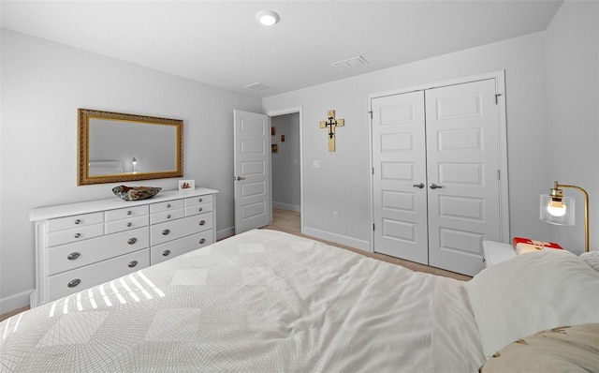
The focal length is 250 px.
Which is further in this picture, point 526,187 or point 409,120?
point 409,120

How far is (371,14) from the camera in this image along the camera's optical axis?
80.2 inches

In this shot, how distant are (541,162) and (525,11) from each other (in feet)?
4.41

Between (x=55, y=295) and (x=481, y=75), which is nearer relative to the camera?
(x=55, y=295)

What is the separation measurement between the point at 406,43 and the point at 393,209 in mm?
1930

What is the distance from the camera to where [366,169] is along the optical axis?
346cm

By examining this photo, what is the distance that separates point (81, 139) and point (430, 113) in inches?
153

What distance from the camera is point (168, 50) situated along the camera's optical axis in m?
2.65

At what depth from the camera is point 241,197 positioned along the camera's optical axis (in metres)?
4.21

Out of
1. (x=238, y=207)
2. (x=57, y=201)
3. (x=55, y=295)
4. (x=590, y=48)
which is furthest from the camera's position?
(x=238, y=207)

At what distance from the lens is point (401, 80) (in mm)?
3115

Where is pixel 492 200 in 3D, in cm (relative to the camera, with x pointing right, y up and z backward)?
(206, -14, -262)

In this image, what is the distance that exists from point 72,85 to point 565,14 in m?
4.41

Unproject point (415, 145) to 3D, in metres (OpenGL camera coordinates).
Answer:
(1.42, 0.50, -3.02)

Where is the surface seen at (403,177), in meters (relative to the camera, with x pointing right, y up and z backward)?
(1.34, 0.11, -3.15)

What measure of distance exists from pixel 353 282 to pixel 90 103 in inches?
128

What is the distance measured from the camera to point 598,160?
1.44 m

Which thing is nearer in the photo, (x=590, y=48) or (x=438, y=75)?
(x=590, y=48)

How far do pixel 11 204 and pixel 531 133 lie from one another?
4.93 metres

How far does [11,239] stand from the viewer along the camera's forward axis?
224 cm

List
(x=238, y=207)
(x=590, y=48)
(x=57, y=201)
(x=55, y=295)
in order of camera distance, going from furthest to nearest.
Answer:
(x=238, y=207), (x=57, y=201), (x=55, y=295), (x=590, y=48)

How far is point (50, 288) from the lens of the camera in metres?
2.09

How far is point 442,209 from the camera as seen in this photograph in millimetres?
2902
